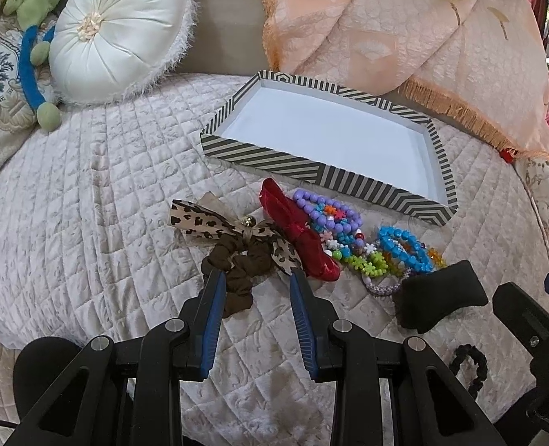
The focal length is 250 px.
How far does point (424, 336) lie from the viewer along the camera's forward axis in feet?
0.63

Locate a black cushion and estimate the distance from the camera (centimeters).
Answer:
(439, 299), 17.8 centimeters

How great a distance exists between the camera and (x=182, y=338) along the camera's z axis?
0.07 meters

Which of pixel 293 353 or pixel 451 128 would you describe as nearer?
pixel 293 353

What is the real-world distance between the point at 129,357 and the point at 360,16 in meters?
0.57

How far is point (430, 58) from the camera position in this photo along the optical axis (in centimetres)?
35.0

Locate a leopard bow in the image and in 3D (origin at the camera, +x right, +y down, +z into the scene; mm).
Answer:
[235, 267], at (-32, 37, 204)

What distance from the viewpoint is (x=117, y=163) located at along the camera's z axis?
11.69 inches

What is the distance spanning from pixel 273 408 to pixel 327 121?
38.1 cm

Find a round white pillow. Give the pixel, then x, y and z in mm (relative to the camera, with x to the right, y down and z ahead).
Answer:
[121,34], at (-280, -357, 308)

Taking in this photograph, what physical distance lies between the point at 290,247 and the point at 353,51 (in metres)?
0.43

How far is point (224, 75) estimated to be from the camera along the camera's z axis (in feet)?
1.65

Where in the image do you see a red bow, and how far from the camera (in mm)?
(296, 230), 199 mm

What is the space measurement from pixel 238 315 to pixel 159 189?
174 millimetres

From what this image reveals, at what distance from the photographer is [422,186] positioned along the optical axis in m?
0.31

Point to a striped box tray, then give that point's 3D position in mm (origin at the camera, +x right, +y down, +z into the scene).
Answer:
(341, 176), at (74, -51, 266)

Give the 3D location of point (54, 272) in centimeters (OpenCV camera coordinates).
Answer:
(-24.0, 5.6, 19.5)

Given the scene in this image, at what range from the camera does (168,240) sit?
0.23m

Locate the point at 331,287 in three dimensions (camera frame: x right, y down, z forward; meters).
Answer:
(0.052, 0.058, 0.219)

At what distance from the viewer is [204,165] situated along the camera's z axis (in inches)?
11.92

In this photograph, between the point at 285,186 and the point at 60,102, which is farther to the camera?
the point at 60,102

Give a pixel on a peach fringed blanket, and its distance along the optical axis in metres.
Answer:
(402,34), 0.336 metres

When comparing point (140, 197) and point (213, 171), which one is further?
point (213, 171)
